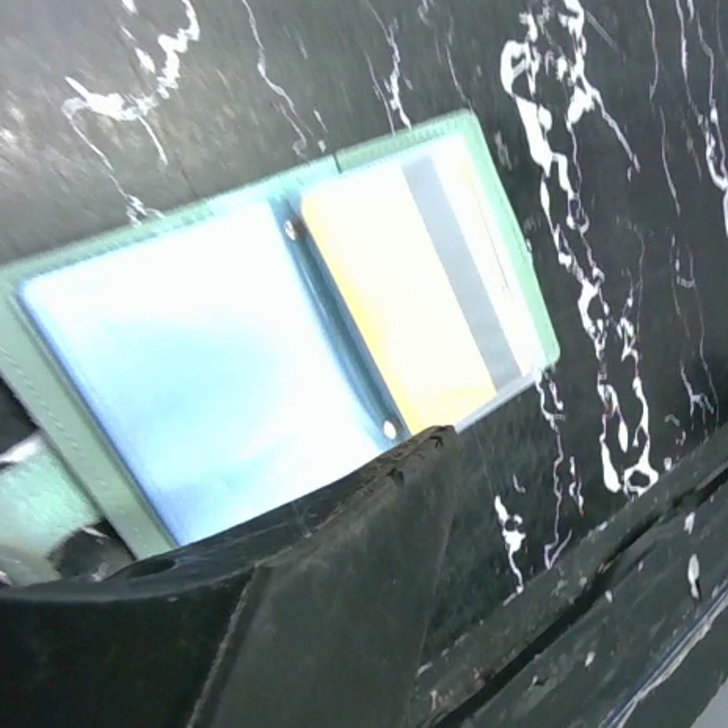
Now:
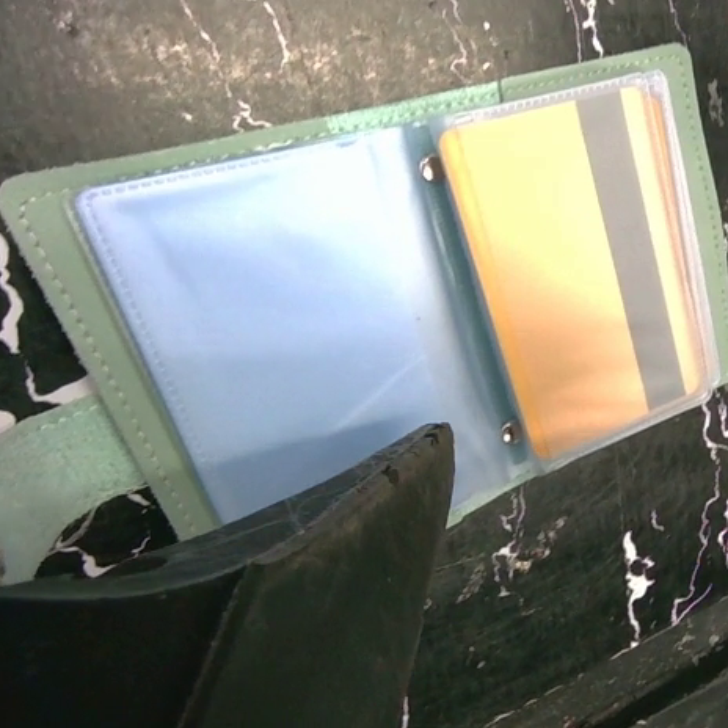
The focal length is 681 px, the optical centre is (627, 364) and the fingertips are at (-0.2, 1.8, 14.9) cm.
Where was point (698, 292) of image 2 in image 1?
[517, 296]
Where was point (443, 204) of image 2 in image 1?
[308, 256]
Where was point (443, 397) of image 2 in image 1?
[335, 408]
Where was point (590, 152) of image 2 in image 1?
[417, 202]
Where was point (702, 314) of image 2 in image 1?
[523, 312]
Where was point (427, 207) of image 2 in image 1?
[297, 261]
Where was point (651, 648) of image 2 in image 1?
[534, 595]
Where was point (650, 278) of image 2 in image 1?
[478, 290]
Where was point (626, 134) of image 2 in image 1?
[441, 185]
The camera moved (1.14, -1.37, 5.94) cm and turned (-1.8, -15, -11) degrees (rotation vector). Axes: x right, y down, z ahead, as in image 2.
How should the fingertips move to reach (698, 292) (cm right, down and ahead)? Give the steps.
Same point in image 1: (517, 296)
Lens distortion: small
With the camera's turn undone = (517, 296) rotated by (1.8, 15, 11) degrees = (712, 272)
Shift in y = 272 - 292 = -20 px
Pixels from centre = 272 - 364 = -92 px
Depth = (focal length · move down - pixels from centre · move ahead) / shift = (681 · (-1.37) - (-92) · 5.94) / (-20) = (-932.97 - (-546.48)) / (-20) = -386.49 / (-20) = 19.3 cm
Right of the camera = (x - centre x) · depth / focal length = (698 - 627) · 19.3 / 681 = 2.0 cm
Down from the camera = (y - centre y) · depth / focal length = (292 - 364) · 19.3 / 681 = -2.0 cm
From the fingertips = (right, down, depth) - fingertips = (2.0, -2.0, 19.3) - (-0.2, 1.8, 14.9) = (2.2, -3.8, 4.4) cm
Would closing now pinch that exact spot? no
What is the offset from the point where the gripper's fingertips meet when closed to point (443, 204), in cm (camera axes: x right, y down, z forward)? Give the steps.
Same point in image 1: (308, 256)
Lens distortion: small
With the camera's turn undone = (308, 256) rotated by (1.8, 15, 11) degrees = (529, 205)
Shift in x = 529 - 443 = 86 px
Pixels from centre = 529 - 627 = -98 px
Depth = (focal length · move right - pixels from centre · move ahead) / shift = (681 · 1.14 - (-98) · 5.94) / 86 = (776.34 - (-582.12)) / 86 = 1358.46 / 86 = 15.8 cm
Right of the camera = (x - centre x) · depth / focal length = (443 - 627) · 15.8 / 681 = -4.3 cm
Down from the camera = (y - centre y) · depth / focal length = (204 - 364) · 15.8 / 681 = -3.7 cm
From the fingertips = (right, down, depth) - fingertips = (-4.3, -3.7, 15.8) - (-0.2, 1.8, 14.9) = (-4.1, -5.5, 0.9) cm
Would closing now pinch that exact spot? no
